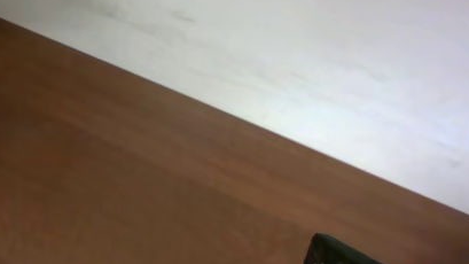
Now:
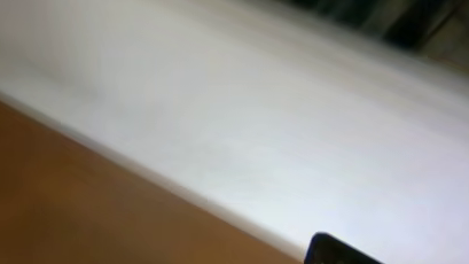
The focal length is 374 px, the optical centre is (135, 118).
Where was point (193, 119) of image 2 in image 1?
[222, 27]
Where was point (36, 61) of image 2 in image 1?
out of view
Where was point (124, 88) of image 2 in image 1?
out of view
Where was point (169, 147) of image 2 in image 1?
[197, 62]
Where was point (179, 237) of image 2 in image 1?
[213, 157]
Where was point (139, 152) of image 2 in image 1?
[165, 70]
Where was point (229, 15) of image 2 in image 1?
out of view
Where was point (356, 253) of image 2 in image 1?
on the gripper
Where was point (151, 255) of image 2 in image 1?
[184, 177]
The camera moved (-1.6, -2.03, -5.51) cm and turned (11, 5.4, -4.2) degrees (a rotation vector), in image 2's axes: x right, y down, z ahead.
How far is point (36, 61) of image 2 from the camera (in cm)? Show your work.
In image 1: out of view, so can't triangulate
Depth ≈ 69.2 cm
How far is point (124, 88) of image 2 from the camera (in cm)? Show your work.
In image 1: out of view, so can't triangulate
Depth ≈ 63.8 cm
